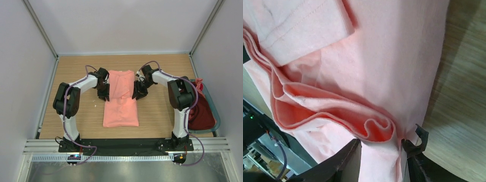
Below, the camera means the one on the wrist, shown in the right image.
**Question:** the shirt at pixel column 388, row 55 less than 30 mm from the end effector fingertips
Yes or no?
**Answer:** no

